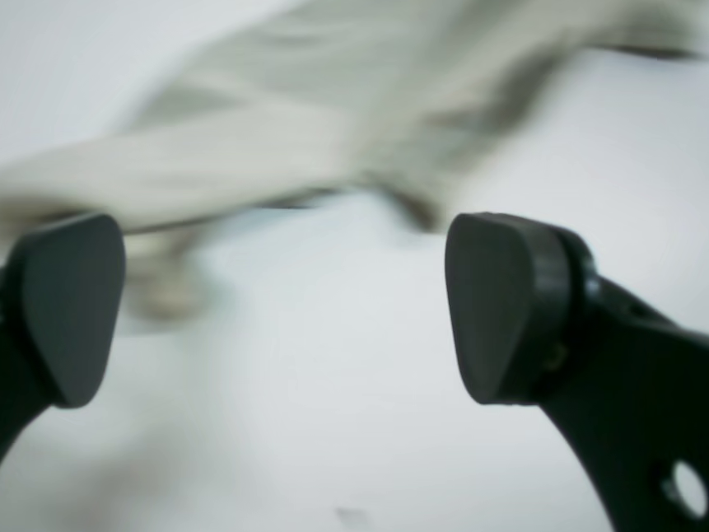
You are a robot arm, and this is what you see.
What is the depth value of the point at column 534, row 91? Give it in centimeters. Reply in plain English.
Seen from the camera, the point at column 534, row 91 lies at a depth of 27.1 centimeters.

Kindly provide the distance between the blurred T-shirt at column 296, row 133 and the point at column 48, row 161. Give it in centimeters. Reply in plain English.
The direct distance between the blurred T-shirt at column 296, row 133 and the point at column 48, row 161 works out to 15.7 centimeters.

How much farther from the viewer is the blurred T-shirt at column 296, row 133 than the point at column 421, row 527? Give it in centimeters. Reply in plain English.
The extra depth of the blurred T-shirt at column 296, row 133 over the point at column 421, row 527 is 5.7 centimeters.

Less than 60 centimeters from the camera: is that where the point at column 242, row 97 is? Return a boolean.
True

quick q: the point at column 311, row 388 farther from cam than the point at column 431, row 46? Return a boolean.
False

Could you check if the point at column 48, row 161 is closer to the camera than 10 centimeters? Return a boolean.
False

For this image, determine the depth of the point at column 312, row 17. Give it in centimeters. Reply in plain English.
The camera is separated from the point at column 312, row 17 by 28.7 centimeters.

